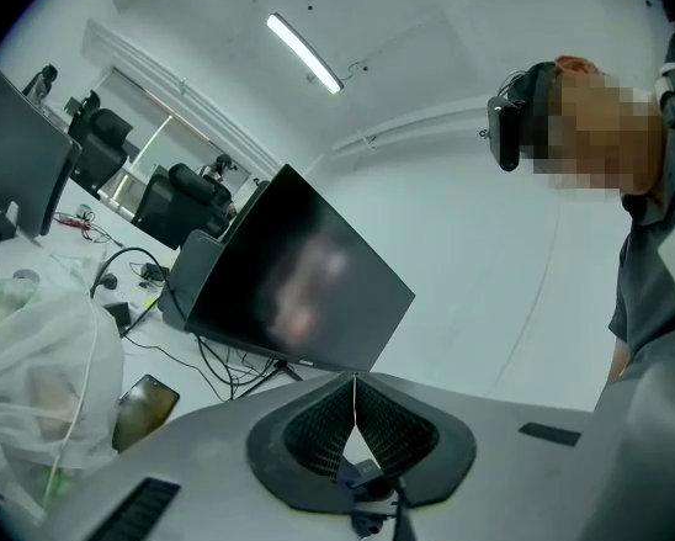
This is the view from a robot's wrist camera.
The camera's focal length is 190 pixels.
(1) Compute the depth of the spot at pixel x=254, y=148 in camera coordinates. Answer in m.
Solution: 2.231 m
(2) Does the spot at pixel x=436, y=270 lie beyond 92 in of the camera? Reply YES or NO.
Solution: NO
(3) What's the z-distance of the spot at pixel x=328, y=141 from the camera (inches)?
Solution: 105.1 in
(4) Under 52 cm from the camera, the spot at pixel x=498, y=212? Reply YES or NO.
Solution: NO
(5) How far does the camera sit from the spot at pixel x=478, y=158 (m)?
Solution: 1.209 m
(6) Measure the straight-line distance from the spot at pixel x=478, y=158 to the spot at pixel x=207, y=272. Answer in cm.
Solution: 194.5 cm
